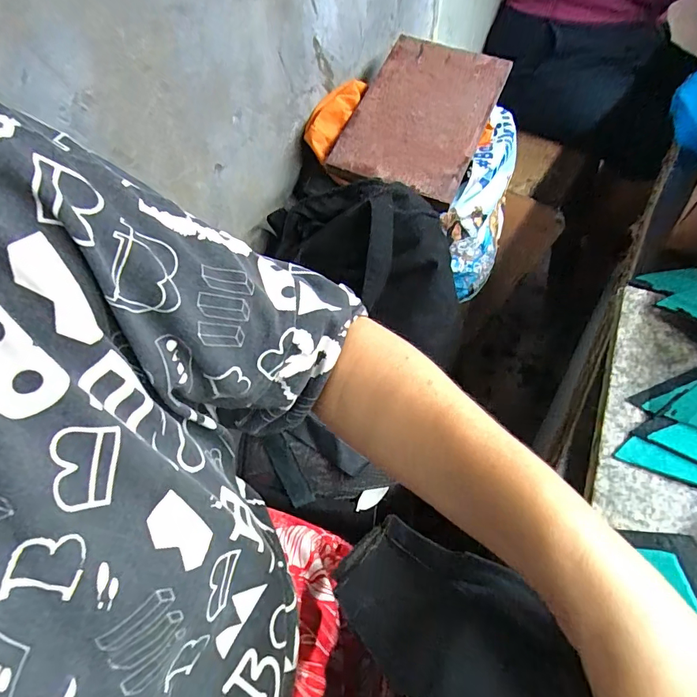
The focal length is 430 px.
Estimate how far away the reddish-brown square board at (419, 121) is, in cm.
62.6
